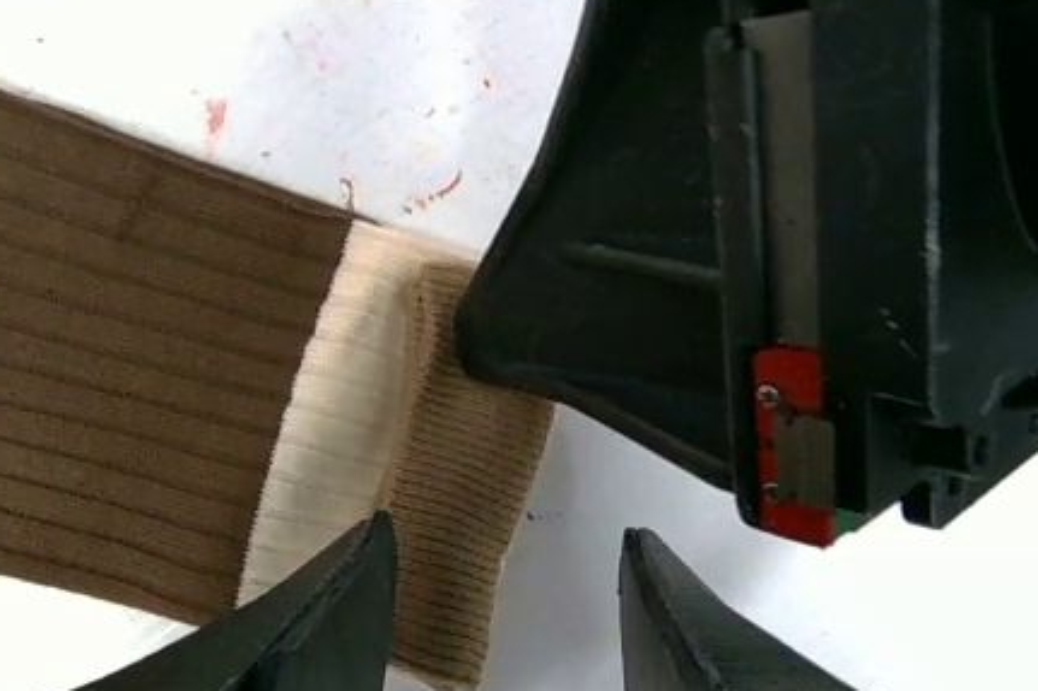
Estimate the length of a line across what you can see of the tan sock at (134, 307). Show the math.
Real span ~ 7.8 cm
Edge pixels: (56, 586), (177, 155)
Apparent span = sqrt((177 - 56)**2 + (586 - 155)**2) = 448 px
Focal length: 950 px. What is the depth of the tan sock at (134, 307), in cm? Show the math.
Depth = focal length * real span / apparent span = 950 * 7.8 / 448 = 16.5 cm
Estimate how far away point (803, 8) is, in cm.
8.0
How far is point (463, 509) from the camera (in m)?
0.17
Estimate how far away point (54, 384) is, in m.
0.16
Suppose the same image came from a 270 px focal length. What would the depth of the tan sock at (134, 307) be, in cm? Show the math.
Depth = focal length * real span / apparent span = 270 * 7.8 / 448 = 4.7 cm
